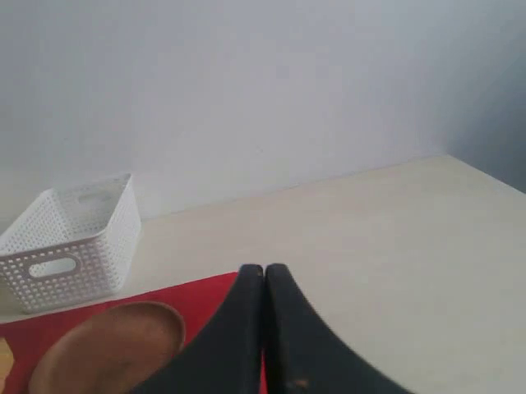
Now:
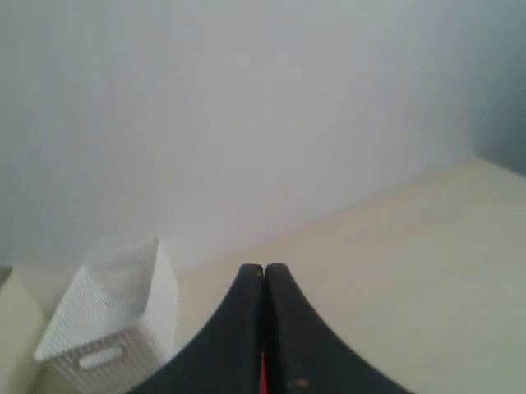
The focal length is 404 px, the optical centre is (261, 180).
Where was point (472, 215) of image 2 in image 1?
[435, 198]
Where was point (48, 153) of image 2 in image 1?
[33, 65]
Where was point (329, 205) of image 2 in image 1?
[302, 175]
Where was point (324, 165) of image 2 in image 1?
[304, 133]
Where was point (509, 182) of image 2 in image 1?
[474, 176]
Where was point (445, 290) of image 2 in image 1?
[397, 252]
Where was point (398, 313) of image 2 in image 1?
[350, 265]
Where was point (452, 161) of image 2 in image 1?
[425, 153]
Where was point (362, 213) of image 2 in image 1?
[332, 186]
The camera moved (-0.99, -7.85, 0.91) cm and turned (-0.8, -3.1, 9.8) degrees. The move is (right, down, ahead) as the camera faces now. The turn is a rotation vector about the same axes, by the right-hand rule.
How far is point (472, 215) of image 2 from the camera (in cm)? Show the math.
Match in image 1: (435, 198)
Lens distortion: small
With the camera's turn undone = (435, 198) rotated by (0.8, 3.1, -9.8) degrees = (462, 160)
Disparity in y = 160 - 215 = -55 px
Pixels from centre = 160 - 180 = -20 px
Depth = (focal length × move down - pixels from centre × move ahead) / disparity = (404 × (-7.85) - (-20) × 0.91) / (-55) = (-3171.4 - (-18.2)) / (-55) = -3153.2 / (-55) = 57.3 cm
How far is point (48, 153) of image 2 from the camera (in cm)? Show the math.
Match in image 1: (33, 65)
Lens distortion: small
With the camera's turn undone = (33, 65) rotated by (0.8, 3.1, -9.8) degrees = (44, 100)
Disparity in y = 100 - 153 = -53 px
Pixels from centre = 100 - 180 = -80 px
Depth = (focal length × move down - pixels from centre × move ahead) / disparity = (404 × (-7.85) - (-80) × 0.91) / (-53) = (-3171.4 - (-72.8)) / (-53) = -3098.6 / (-53) = 58.5 cm
